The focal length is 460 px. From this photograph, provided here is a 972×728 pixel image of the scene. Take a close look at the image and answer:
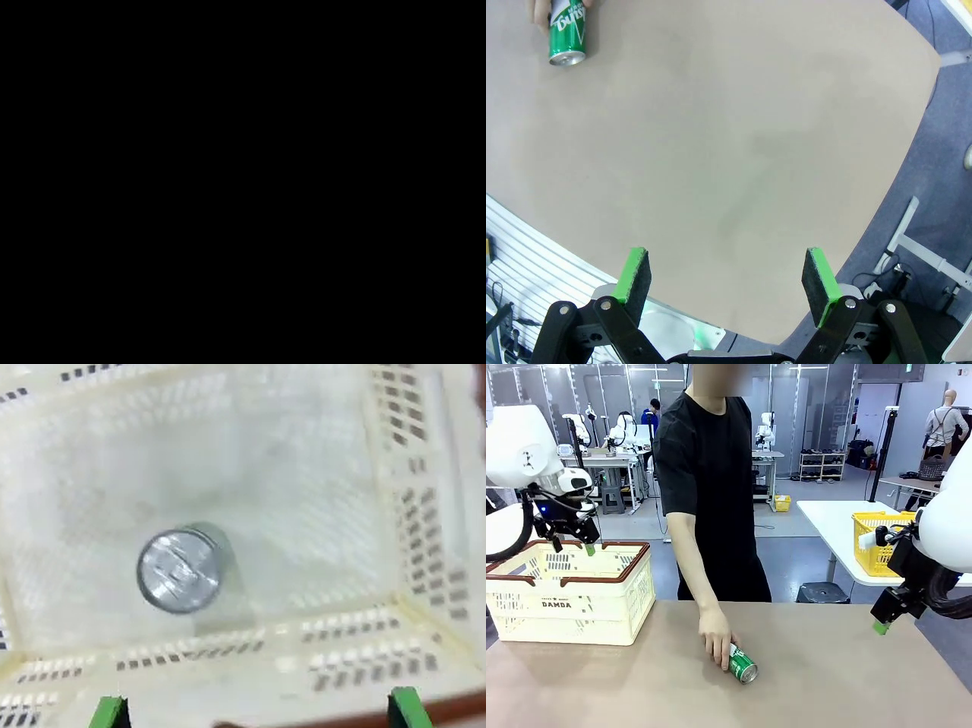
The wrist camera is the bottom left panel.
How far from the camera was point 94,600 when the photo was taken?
40.4 centimetres

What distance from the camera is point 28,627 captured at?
410 mm

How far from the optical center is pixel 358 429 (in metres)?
0.38

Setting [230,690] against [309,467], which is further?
[309,467]

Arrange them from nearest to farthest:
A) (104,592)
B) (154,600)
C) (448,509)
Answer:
1. (448,509)
2. (154,600)
3. (104,592)

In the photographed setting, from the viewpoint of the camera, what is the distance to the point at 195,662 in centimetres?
33.3

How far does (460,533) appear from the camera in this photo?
9.10 inches

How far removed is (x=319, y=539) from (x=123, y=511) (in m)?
0.17

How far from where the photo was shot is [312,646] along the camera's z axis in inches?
12.72

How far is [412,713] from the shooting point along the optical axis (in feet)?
0.37

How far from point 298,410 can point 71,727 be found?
0.978 feet

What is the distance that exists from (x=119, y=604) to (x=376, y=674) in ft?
0.80

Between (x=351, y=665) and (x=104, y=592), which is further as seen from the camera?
(x=104, y=592)

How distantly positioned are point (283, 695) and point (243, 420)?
0.23 meters

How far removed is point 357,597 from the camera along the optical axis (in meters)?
0.39

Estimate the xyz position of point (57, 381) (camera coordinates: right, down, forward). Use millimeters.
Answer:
(-146, -132, 328)

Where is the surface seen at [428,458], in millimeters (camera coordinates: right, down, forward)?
(113, -56, 265)

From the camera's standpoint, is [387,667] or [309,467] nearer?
[387,667]

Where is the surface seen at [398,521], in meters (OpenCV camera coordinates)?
(0.123, -0.021, 0.351)

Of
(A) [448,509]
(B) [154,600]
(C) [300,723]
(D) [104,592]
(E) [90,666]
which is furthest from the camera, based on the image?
(D) [104,592]

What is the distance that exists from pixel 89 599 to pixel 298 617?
0.624ft

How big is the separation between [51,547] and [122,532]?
7.2cm

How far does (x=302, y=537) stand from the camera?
1.280ft
